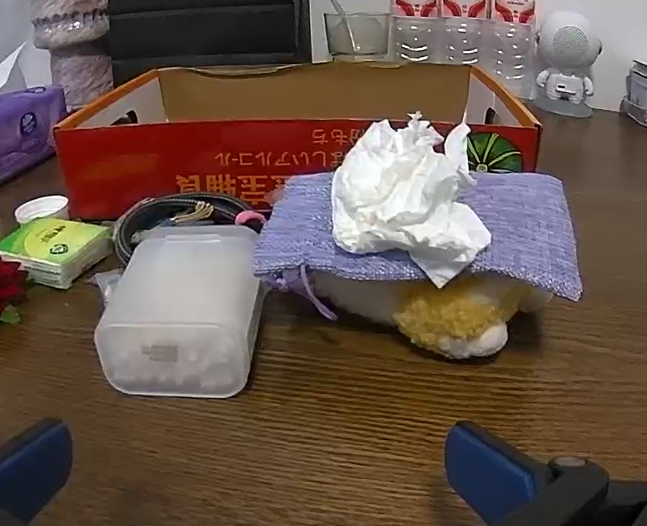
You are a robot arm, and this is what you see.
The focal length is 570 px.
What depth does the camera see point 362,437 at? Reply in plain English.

About 0.218 m.

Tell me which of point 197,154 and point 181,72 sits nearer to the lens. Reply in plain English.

Should be point 197,154.

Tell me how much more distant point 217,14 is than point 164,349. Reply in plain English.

Approximately 0.437 m.

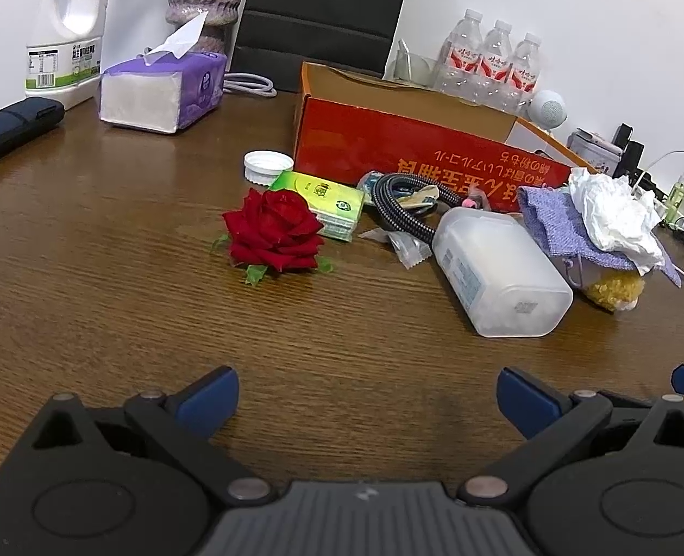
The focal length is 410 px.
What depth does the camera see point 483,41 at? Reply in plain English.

About 0.641 m.

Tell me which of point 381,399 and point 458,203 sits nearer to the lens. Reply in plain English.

Should be point 381,399.

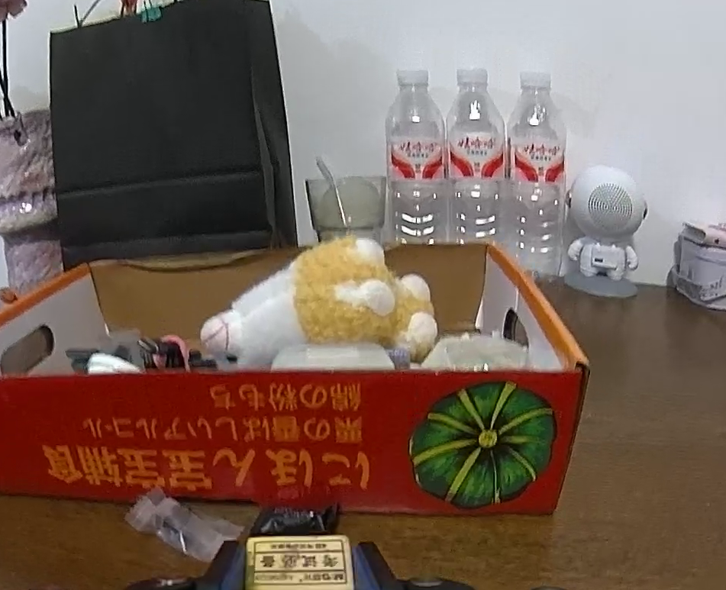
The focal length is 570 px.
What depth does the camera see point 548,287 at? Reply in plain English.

About 0.581 m.

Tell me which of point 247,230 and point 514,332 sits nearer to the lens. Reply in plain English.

Should be point 514,332.

